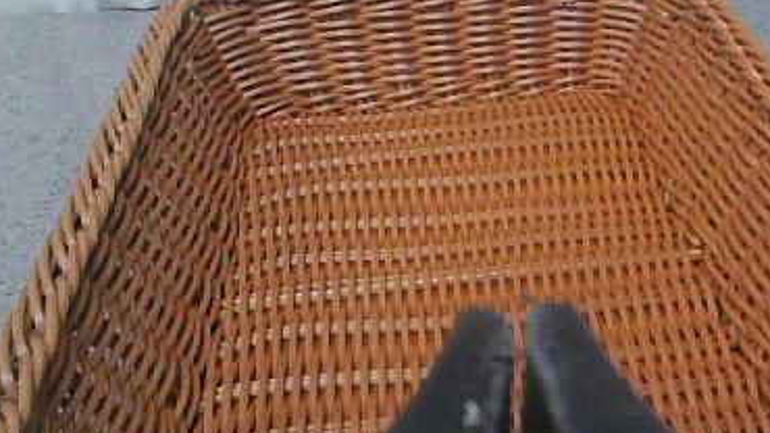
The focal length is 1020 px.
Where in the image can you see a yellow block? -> Not found.
After going 100 mm forward, am I still short of the brown wicker basket at [531, 242]? Write 1 for yes and 0 for no. -> 1
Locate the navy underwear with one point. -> Not visible.
